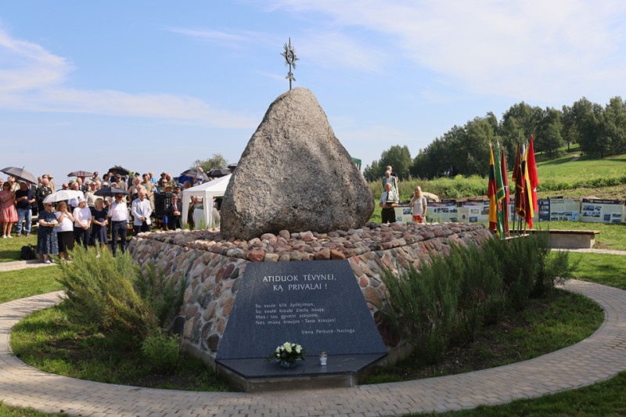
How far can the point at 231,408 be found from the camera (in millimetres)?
4672

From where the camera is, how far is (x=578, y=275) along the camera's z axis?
11.0 meters

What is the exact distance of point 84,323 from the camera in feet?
23.5

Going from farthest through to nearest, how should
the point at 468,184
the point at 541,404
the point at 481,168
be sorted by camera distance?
the point at 481,168 > the point at 468,184 > the point at 541,404

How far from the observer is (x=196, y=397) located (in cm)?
501

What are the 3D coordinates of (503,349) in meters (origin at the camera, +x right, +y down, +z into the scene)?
(2.53, 1.87, 6.45)

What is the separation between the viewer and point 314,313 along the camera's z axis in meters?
6.10

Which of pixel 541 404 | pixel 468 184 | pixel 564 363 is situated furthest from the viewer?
pixel 468 184

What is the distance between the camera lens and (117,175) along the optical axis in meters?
22.1

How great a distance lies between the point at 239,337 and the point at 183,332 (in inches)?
43.2

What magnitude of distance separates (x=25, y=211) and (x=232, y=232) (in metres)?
14.9

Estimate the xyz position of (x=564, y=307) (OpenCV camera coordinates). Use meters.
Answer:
(4.25, 1.68, 8.23)

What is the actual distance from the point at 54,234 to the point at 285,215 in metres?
9.58

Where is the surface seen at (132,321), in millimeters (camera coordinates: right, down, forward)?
(-2354, 1481, 6352)

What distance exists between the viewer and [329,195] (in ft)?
26.8

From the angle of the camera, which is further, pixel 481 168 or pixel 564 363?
pixel 481 168

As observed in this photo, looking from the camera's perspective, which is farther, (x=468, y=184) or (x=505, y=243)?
(x=468, y=184)

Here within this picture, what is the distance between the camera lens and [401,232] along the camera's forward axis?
8.20 metres

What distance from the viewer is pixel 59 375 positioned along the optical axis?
5941 mm

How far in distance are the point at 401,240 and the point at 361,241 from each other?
59 cm

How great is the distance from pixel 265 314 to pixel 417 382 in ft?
6.44

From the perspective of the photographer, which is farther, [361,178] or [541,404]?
[361,178]

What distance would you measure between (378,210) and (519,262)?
627 inches
